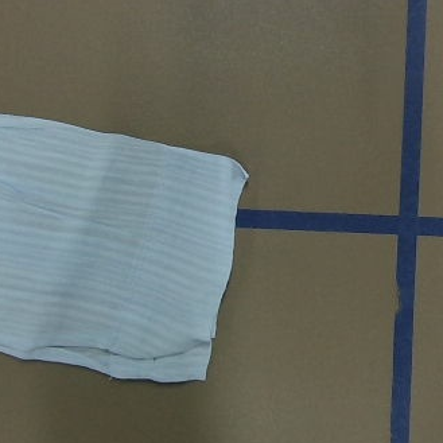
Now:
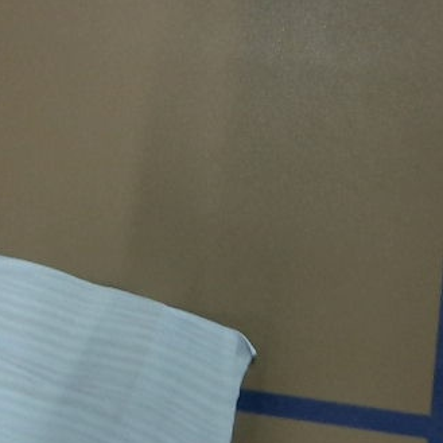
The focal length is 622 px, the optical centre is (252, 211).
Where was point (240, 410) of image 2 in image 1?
[238, 226]
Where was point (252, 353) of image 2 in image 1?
[245, 177]
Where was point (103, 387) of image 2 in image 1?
[119, 218]
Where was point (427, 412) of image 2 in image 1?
[396, 213]
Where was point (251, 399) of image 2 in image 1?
[246, 216]
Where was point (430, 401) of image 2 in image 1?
[398, 205]
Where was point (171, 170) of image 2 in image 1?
[158, 26]
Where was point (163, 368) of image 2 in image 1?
[170, 197]
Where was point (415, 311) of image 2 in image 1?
[381, 131]
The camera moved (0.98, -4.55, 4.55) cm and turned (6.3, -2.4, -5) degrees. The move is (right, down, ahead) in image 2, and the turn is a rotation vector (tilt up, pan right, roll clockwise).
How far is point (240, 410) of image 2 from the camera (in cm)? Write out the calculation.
Same point in image 1: (238, 226)
Lens distortion: small
With the camera's turn undone = (238, 226) rotated by (-6.3, 2.4, 5) degrees = (260, 295)
Parallax in y = 295 − 410 = -115 px
Pixels from centre = 295 − 211 = 84 px
Depth = (focal length × move down − pixels from centre × move ahead) / parallax = (622 × (-4.55) − 84 × 4.55) / (-115) = (-2830.1 − 382.2) / (-115) = -3212.3 / (-115) = 27.9 cm
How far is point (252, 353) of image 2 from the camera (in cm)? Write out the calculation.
Same point in image 1: (245, 177)
Lens distortion: small
With the camera's turn undone = (245, 177) rotated by (-6.3, 2.4, 5) degrees = (271, 246)
Parallax in y = 246 − 353 = -107 px
Pixels from centre = 246 − 211 = 35 px
Depth = (focal length × move down − pixels from centre × move ahead) / parallax = (622 × (-4.55) − 35 × 4.55) / (-107) = (-2830.1 − 159.25) / (-107) = -2989.35 / (-107) = 27.9 cm
